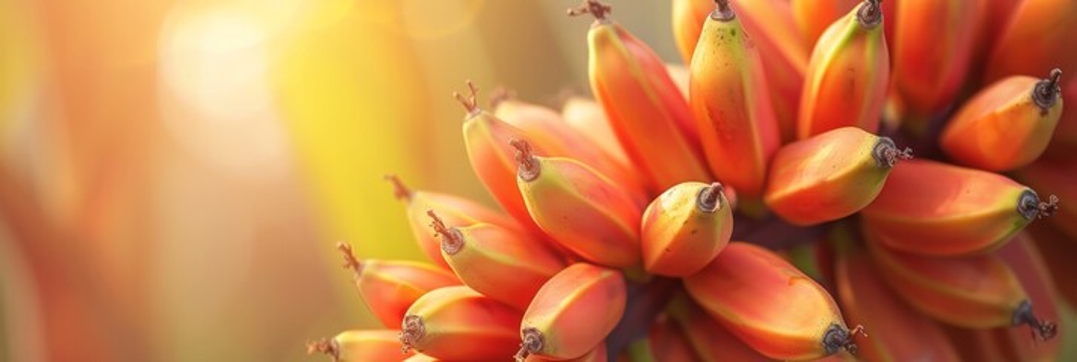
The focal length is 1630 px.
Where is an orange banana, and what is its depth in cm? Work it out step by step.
Location: (949, 208)
Edge pixels: (862, 211), (1056, 207)
Apparent size = √((1056 − 862)² + (211 − 207)²) = 194 px
True size ≈ 8.0 cm
Distance from the camera = focal length × true size / apparent size = 1630 × 8.0 / 194 = 67.2 cm
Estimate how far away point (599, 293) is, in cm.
64.3
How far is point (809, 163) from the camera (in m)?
0.660
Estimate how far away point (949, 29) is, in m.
0.700
